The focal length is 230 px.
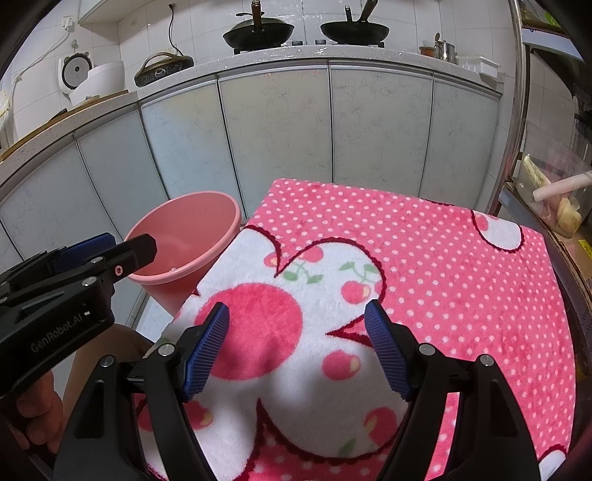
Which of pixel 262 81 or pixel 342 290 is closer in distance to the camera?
pixel 342 290

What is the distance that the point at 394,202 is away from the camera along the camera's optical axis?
1.063 ft

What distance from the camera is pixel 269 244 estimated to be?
0.29 meters

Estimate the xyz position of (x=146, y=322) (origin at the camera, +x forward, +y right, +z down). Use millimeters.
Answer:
(728, -600, 312)

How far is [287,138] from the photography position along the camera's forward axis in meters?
0.79

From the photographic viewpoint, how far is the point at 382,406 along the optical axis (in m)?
0.14

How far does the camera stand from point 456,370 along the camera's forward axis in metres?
0.06

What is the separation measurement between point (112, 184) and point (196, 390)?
0.87 meters

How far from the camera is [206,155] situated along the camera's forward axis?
0.83 metres

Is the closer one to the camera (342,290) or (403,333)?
(403,333)

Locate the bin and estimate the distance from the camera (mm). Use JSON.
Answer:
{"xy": [192, 218], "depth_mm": 435}

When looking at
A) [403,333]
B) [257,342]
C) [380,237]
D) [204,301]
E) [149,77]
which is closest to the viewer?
[403,333]

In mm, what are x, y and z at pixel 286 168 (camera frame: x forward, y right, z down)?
(871, -40, -297)

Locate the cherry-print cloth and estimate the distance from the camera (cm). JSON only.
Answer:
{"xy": [425, 259], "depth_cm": 25.0}

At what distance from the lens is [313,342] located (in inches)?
7.57

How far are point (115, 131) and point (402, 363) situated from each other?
97.7cm

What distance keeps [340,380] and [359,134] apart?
811 millimetres

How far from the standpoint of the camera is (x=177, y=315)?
20.9cm

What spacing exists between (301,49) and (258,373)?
839mm
